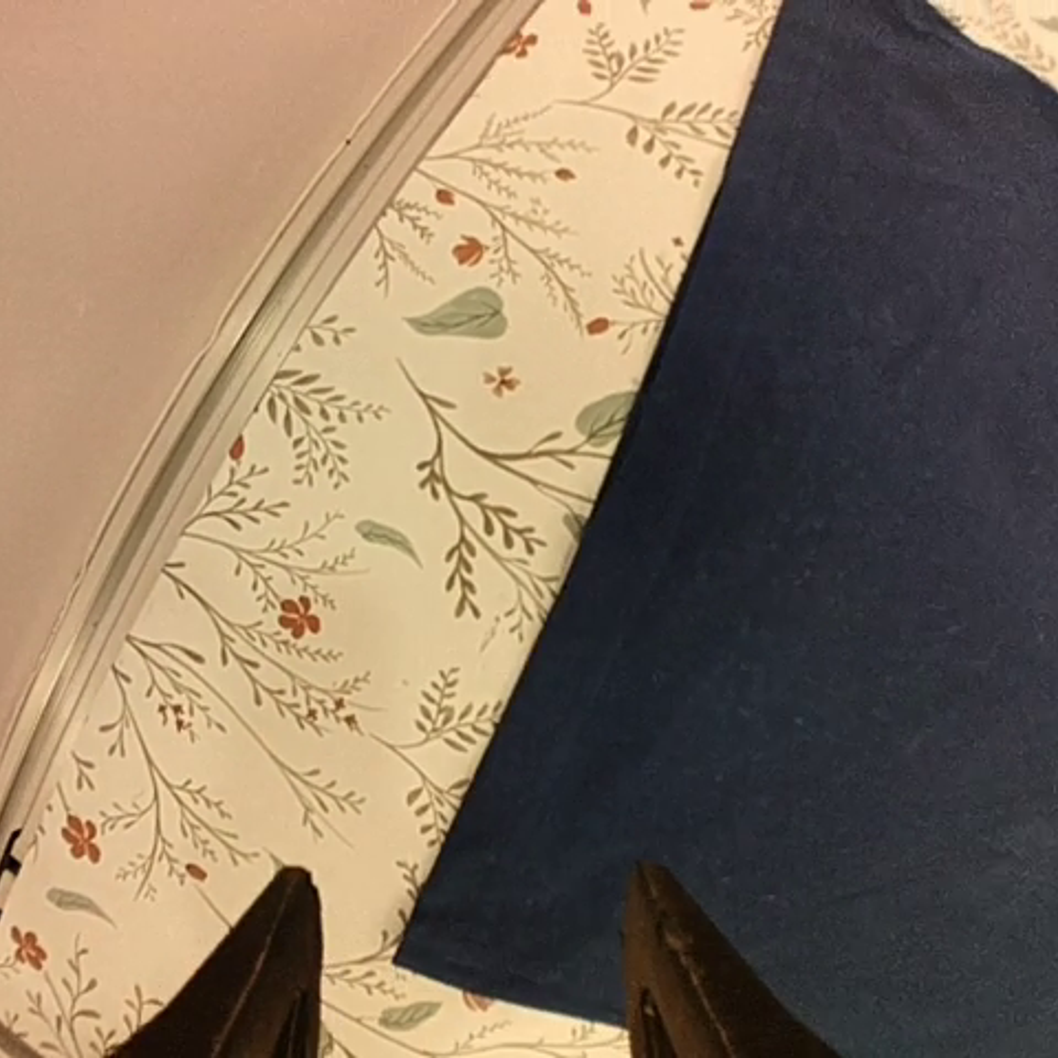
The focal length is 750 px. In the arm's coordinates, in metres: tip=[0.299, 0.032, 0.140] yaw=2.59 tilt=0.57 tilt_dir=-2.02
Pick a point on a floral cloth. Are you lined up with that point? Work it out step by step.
Floral cloth: pixel (296, 710)
Going straight down, the gripper lands at: (501, 737)
Gap right in the image ≈ -0.067 m
Gap up in the image ≈ 0.007 m
Image right, in the arm's axes = (cos(yaw), sin(yaw)) = (cos(2.59), sin(2.59)) = (-0.852, 0.524)
Image up, in the arm's axes = (-sin(yaw), cos(yaw)) = (-0.524, -0.852)
Move = gap right × image right + gap up × image up = -0.067 × (-0.852, 0.524) + 0.007 × (-0.524, -0.852) = (0.053, -0.041) m
New position = tip + move = (0.299, 0.032) + (0.053, -0.041) = (0.352, -0.009) m
Length of the move = √(0.053² + (-0.041)²) = 0.067 m
Lined up (within 0.02 m)? 0.067 ≥ 0.02, so no
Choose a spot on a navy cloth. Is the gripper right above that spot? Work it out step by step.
Navy cloth: pixel (851, 673)
Going straight down, the gripper lands at: (501, 737)
Gap right in the image ≈ 0.117 m
Gap up in the image ≈ 0.017 m
Image right, in the arm's axes = (cos(yaw), sin(yaw)) = (cos(2.59), sin(2.59)) = (-0.852, 0.524)
Image up, in the arm's axes = (-sin(yaw), cos(yaw)) = (-0.524, -0.852)
Move = gap right × image right + gap up × image up = 0.117 × (-0.852, 0.524) + 0.017 × (-0.524, -0.852) = (-0.109, 0.047) m
New position = tip + move = (0.299, 0.032) + (-0.109, 0.047) = (0.190, 0.079) m
Length of the move = √((-0.109)² + 0.047²) = 0.119 m
Lined up (within 0.02 m)? 0.119 ≥ 0.02, so no
